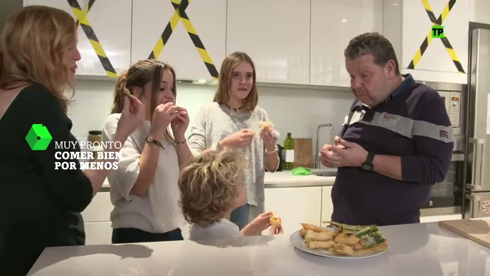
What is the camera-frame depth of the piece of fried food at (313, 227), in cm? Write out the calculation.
Opposite edges: (301, 225), (326, 230)
Real size parallel to the image plane ≈ 7.2 cm
Size in the image = √((326 − 301)² + (230 − 225)²) = 25 px
Focal length ≈ 390 px
Depth = focal length × real size / size in the image = 390 × 7.2 / 25 = 112.3 cm
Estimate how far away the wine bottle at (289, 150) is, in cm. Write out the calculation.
Opposite edges: (289, 132), (288, 169)
Real size parallel to the image plane ≈ 28.8 cm
Size in the image = √((289 − 288)² + (169 − 132)²) = 37 px
Depth = focal length × real size / size in the image = 390 × 28.8 / 37 = 303.6 cm
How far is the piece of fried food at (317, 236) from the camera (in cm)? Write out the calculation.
Opposite edges: (304, 235), (334, 235)
Real size parallel to the image plane ≈ 7.8 cm
Size in the image = 334 − 304 = 30 px
Depth = focal length × real size / size in the image = 390 × 7.8 / 30 = 101.4 cm
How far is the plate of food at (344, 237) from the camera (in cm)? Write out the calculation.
Opposite edges: (289, 237), (388, 243)
Real size parallel to the image plane ≈ 25.2 cm
Size in the image = √((388 − 289)² + (243 − 237)²) = 99 px
Depth = focal length × real size / size in the image = 390 × 25.2 / 99 = 99.3 cm
